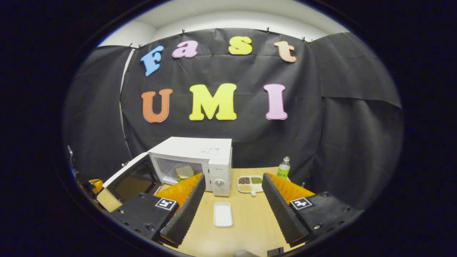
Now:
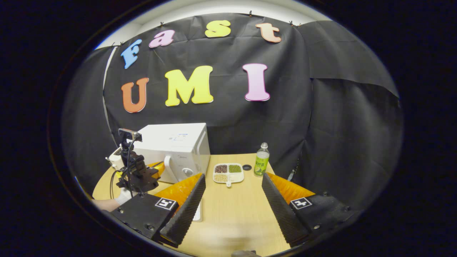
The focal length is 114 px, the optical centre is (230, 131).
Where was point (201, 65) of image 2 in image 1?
[225, 82]
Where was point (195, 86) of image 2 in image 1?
[220, 103]
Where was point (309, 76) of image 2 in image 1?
[321, 95]
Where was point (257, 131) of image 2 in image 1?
[275, 147]
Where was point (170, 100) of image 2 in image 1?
[194, 114]
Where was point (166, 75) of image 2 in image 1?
[191, 88]
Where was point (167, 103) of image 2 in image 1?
[191, 117]
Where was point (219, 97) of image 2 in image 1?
[242, 115]
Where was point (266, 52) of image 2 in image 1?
[284, 72]
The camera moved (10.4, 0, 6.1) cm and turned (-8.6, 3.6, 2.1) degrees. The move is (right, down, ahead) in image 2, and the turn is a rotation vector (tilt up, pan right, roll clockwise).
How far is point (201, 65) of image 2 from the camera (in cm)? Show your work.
Same point in image 1: (225, 82)
Lens distortion: too large to triangulate
Estimated depth ≈ 64.0 cm
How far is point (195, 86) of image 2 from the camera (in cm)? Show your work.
Same point in image 1: (220, 103)
Lens distortion: too large to triangulate
Estimated depth ≈ 69.7 cm
